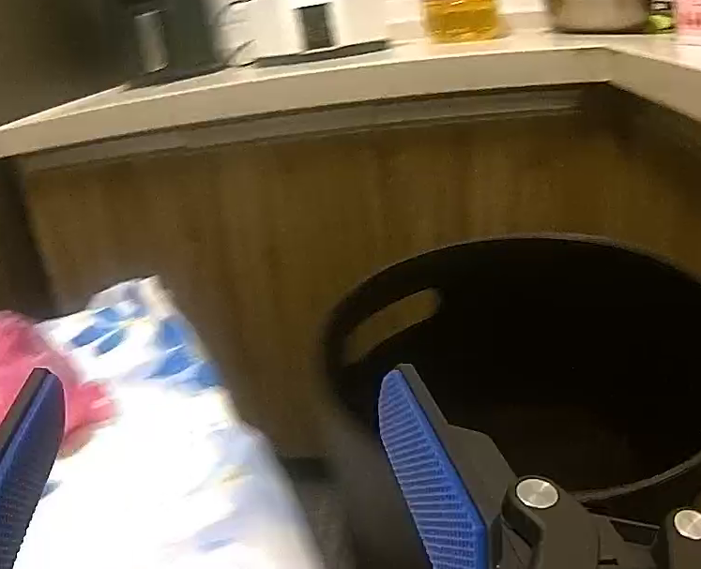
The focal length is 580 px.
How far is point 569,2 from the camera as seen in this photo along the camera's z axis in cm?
98.0

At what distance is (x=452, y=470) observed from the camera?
0.092 meters

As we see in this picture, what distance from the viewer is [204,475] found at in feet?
0.988

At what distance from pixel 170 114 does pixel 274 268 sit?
282mm

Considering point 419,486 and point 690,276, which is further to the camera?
point 690,276

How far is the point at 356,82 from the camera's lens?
0.747 metres

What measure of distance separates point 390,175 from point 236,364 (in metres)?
0.419

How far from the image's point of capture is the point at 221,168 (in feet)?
2.713

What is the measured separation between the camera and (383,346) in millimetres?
354

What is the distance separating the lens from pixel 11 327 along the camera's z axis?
305 mm

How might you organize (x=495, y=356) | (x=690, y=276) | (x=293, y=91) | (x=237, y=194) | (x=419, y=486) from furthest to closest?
(x=237, y=194) > (x=293, y=91) > (x=495, y=356) > (x=690, y=276) > (x=419, y=486)

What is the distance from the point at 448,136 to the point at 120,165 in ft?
1.633

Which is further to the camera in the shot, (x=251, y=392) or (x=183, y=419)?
(x=251, y=392)

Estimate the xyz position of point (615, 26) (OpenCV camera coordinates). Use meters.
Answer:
(0.534, -0.466, 0.953)

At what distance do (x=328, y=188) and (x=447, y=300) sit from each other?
48.7 centimetres

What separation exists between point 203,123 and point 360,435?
27.07 inches

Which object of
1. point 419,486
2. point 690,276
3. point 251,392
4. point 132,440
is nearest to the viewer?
point 419,486

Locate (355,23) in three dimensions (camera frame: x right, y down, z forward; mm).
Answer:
(23, -456, 955)

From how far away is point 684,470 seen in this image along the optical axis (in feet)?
0.566

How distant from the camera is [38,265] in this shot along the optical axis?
0.940m

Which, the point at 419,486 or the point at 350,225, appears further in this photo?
the point at 350,225

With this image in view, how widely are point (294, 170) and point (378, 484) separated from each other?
0.660 meters

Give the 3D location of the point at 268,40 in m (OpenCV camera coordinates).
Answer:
(-0.135, -0.438, 0.973)
